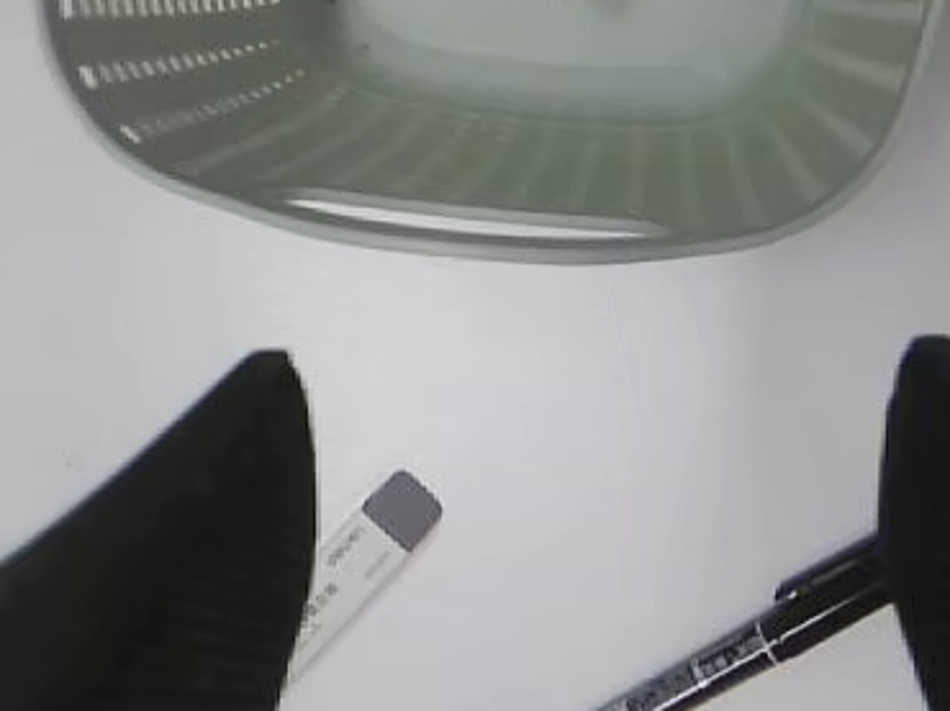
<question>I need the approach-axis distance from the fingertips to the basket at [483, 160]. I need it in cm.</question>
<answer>13.8 centimeters.</answer>
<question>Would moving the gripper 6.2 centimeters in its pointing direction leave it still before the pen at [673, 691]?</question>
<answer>Yes.</answer>
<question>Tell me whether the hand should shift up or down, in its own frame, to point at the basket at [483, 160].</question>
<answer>Down.</answer>
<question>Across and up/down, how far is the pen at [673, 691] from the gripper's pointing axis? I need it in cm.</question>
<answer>Right: 1.9 centimeters and down: 16.5 centimeters.</answer>
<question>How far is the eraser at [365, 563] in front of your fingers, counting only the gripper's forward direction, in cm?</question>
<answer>14.0 centimeters.</answer>
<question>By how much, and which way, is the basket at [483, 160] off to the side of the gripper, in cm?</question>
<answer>Left: 2.2 centimeters.</answer>
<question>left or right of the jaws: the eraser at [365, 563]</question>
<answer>Left.</answer>
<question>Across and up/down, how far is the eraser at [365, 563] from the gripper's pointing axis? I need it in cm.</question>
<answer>Left: 5.4 centimeters and down: 13.6 centimeters.</answer>
